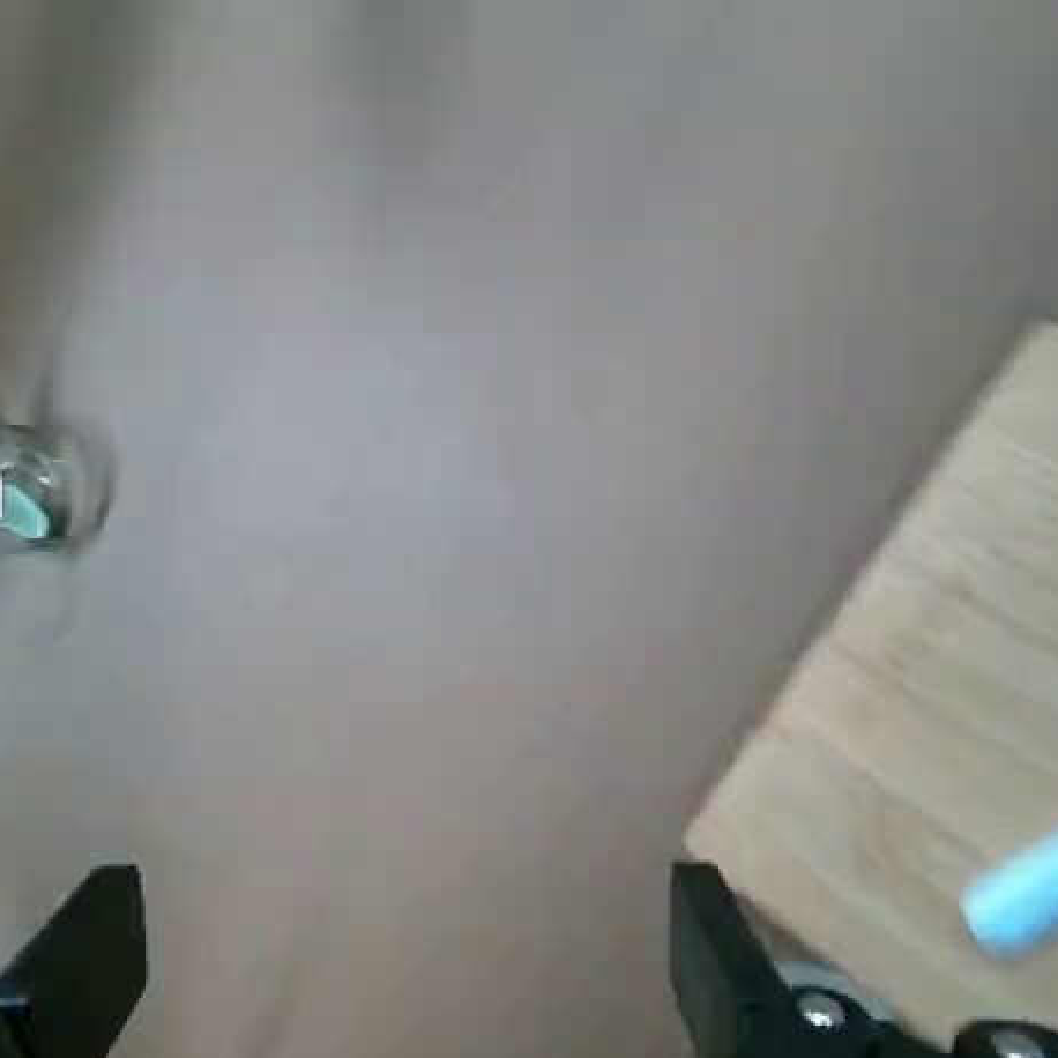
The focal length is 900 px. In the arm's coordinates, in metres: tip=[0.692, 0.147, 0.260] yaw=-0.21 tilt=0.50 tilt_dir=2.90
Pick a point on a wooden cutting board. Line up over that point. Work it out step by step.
Wooden cutting board: pixel (1001, 675)
Spot straight below the gripper: (730, 634)
Offset right in the image: about 0.098 m
Offset up in the image: about -0.004 m
Image right, in the arm's axes = (cos(yaw), sin(yaw)) = (cos(-0.21), sin(-0.21)) = (0.978, -0.208)
Image up, in the arm's axes = (-sin(yaw), cos(yaw)) = (0.208, 0.978)
Move = offset right * image right + offset up * image up = 0.098 * (0.978, -0.208) + (-0.004) * (0.208, 0.978) = (0.095, -0.024) m
New position = tip + move = (0.692, 0.147) + (0.095, -0.024) = (0.787, 0.123) m
Distance to move = sqrt(0.095^2 + (-0.024)^2) = 0.098 m
Already lined up (within 0.02 m)? 0.098 >= 0.02, so no
